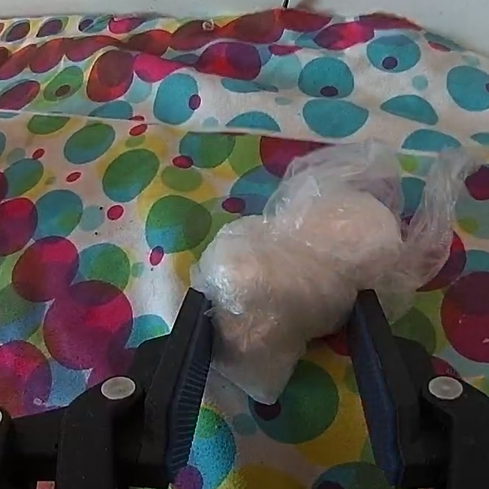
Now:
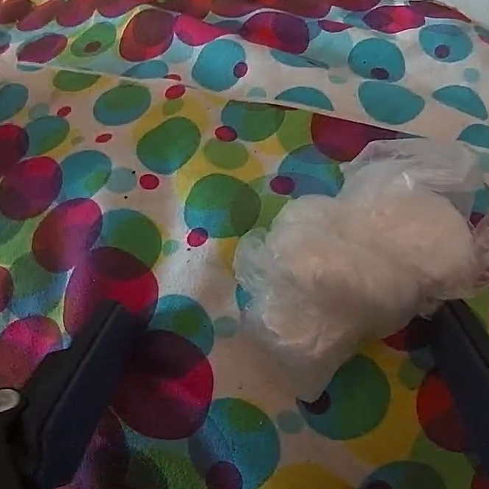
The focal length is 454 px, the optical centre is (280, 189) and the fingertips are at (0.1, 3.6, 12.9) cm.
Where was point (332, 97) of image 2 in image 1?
[278, 118]
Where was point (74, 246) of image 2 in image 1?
[54, 280]
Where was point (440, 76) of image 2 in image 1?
[388, 87]
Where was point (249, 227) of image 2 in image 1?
[199, 241]
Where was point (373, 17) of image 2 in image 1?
[323, 37]
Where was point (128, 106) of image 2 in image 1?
[94, 144]
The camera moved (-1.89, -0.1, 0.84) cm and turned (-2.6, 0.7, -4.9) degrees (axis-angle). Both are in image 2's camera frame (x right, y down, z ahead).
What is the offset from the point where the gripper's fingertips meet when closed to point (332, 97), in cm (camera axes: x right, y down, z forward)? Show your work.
In image 1: (278, 118)
Lens distortion: small
Without the rotation = (278, 118) rotated by (2.6, -0.7, 4.9) degrees = (279, 97)
Shift in x = 279 − 332 = -53 px
Pixels from centre = 279 − 280 = -1 px
Depth = (focal length × move right − pixels from centre × move ahead) ÷ shift = (454 × (-1.89) − (-1) × 0.84) ÷ (-53) = (-858.06 − (-0.84)) ÷ (-53) = -857.22 ÷ (-53) = 16.2 cm
Right of the camera = (x − centre x) × depth ÷ focal length = (332 − 280) × 16.2 ÷ 454 = 1.9 cm
Down from the camera = (y − centre y) × depth ÷ focal length = (97 − 189) × 16.2 ÷ 454 = -3.3 cm
Offset = (right, down, depth) − fingertips = (1.9, -3.3, 16.2) − (0.1, 3.6, 12.9) = (1.8, -6.9, 3.3) cm
Between the fingers? no
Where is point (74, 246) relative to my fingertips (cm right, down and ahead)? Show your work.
In image 1: (54, 280)
Lens distortion: too large to triangulate
Estimated depth ≈ 13.4 cm
Right of the camera ≈ -6.6 cm
Down from the camera ≈ 1.8 cm
Offset = (right, down, depth) − fingertips = (-6.6, 1.8, 13.4) − (0.1, 3.6, 12.9) = (-6.7, -1.8, 0.5) cm
Between the fingers? no
